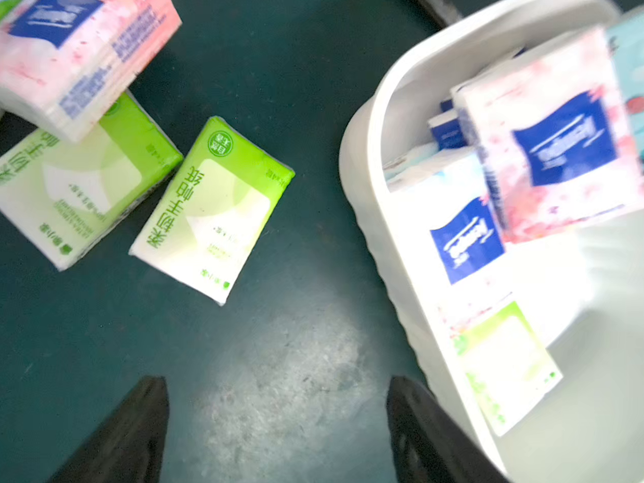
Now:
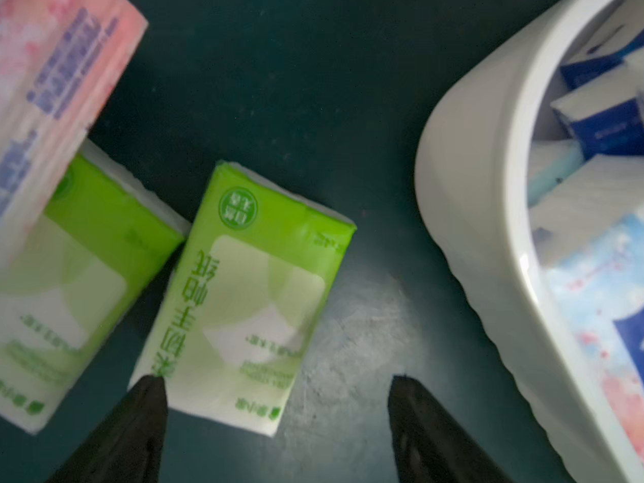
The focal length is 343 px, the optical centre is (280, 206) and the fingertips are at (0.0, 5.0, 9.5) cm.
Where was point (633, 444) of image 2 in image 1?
[441, 316]
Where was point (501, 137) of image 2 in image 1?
[371, 113]
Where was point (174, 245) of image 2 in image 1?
[176, 161]
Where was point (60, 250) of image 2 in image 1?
[103, 147]
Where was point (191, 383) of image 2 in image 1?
[173, 252]
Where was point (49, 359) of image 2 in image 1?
[82, 217]
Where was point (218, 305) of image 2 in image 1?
[198, 202]
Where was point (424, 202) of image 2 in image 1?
[342, 171]
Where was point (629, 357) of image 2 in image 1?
[438, 254]
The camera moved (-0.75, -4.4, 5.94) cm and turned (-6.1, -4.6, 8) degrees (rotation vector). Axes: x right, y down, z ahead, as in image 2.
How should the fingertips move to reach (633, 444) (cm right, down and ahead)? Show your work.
Match in image 1: (441, 316)
Lens distortion: small
With the camera's turn undone = (441, 316) rotated by (6.1, 4.6, -8) degrees = (483, 255)
Disparity in y = 255 − 444 = -189 px
Pixels from centre = 255 − 206 = 49 px
Depth = (focal length × move down − pixels from centre × move ahead) / disparity = (343 × (-4.4) − 49 × 5.94) / (-189) = (-1509.2 − 291.06) / (-189) = -1800.26 / (-189) = 9.5 cm
Right of the camera ≈ 9.8 cm
Down from the camera ≈ 6.2 cm
From the fingertips = (right, down, depth) − fingertips = (9.8, 6.2, 9.5) − (0.0, 5.0, 9.5) = (9.8, 1.2, 0.0) cm
Would the fingertips close on that exact spot? no
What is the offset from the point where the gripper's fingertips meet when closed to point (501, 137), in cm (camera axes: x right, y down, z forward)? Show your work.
Match in image 1: (371, 113)
Lens distortion: small
With the camera's turn undone = (371, 113) rotated by (6.1, 4.6, -8) degrees = (388, 55)
Disparity in x = 388 − 501 = -113 px
Pixels from centre = 388 − 280 = 108 px
Depth = (focal length × move right − pixels from centre × move ahead) / disparity = (343 × (-0.75) − 108 × 5.94) / (-113) = (-257.25 − 641.52) / (-113) = -898.77 / (-113) = 8.0 cm
Right of the camera = (x − centre x) × depth / focal length = (501 − 280) × 8.0 / 343 = 5.2 cm
Down from the camera = (y − centre y) × depth / focal length = (137 − 206) × 8.0 / 343 = -1.6 cm
From the fingertips = (right, down, depth) − fingertips = (5.2, -1.6, 8.0) − (0.0, 5.0, 9.5) = (5.2, -6.6, -1.5) cm
Would the fingertips close on that exact spot? no
